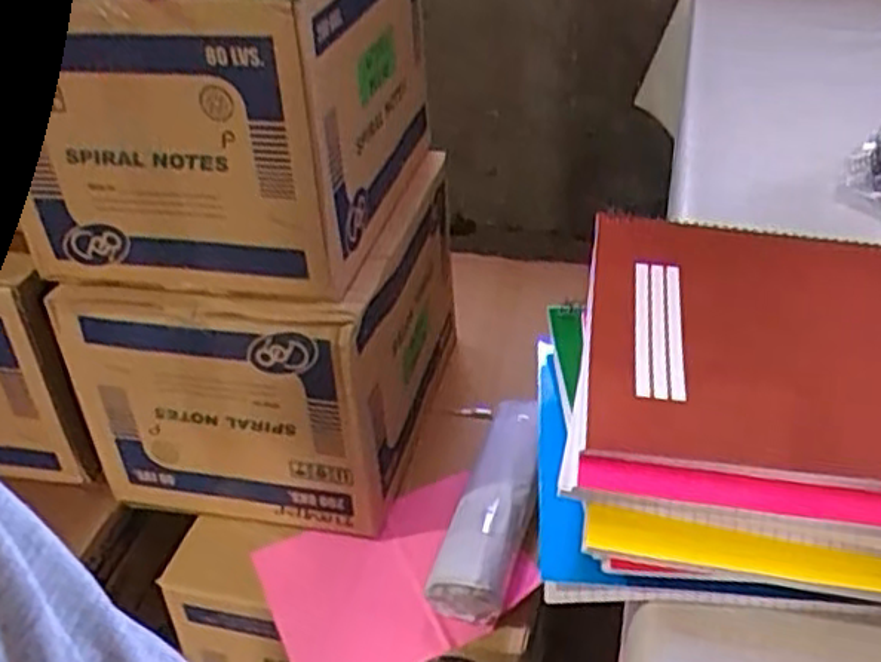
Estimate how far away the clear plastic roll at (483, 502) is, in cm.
98.4
